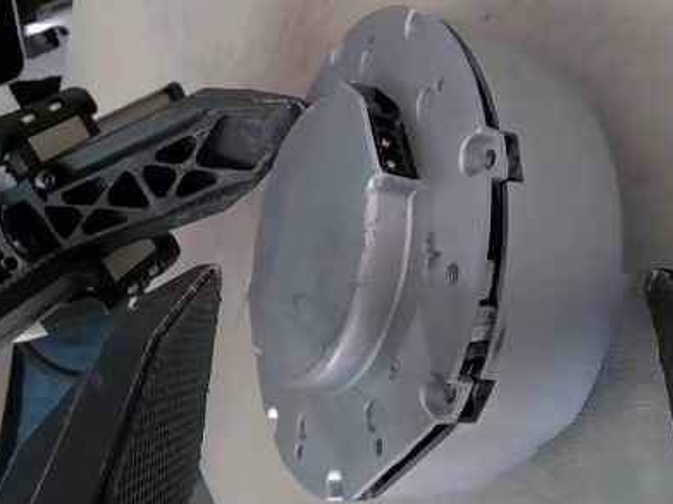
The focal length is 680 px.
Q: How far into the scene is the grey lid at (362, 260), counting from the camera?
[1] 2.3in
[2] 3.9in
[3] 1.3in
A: [2]
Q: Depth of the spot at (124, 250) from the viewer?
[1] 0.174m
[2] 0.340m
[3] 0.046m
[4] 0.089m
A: [1]
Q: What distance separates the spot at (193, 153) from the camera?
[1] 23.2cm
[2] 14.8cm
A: [2]
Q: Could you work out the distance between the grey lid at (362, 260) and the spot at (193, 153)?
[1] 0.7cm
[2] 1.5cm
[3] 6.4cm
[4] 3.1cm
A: [3]
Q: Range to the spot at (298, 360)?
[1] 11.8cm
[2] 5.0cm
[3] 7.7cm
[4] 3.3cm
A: [1]
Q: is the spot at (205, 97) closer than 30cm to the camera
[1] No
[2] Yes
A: [2]
